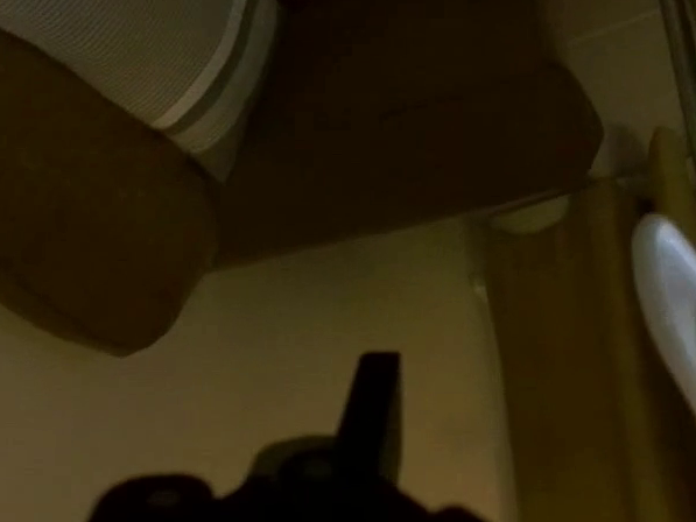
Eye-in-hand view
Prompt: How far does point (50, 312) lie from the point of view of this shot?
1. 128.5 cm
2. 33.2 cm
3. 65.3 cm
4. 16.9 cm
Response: 1

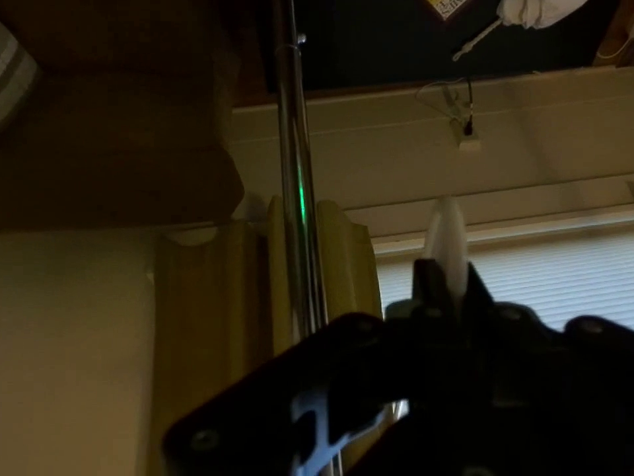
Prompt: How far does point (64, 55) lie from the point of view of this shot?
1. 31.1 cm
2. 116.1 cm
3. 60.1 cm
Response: 2

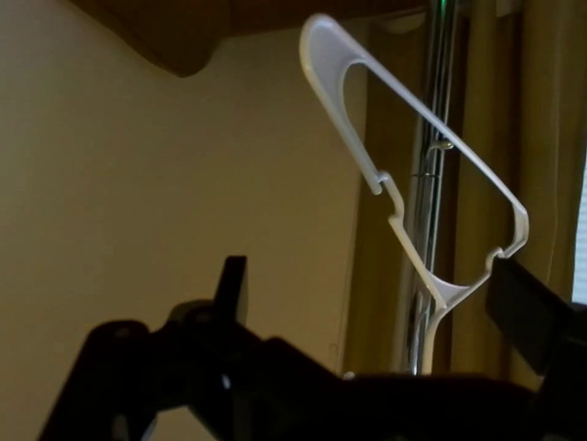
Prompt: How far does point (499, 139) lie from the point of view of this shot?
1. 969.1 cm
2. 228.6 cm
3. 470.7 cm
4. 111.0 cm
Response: 4

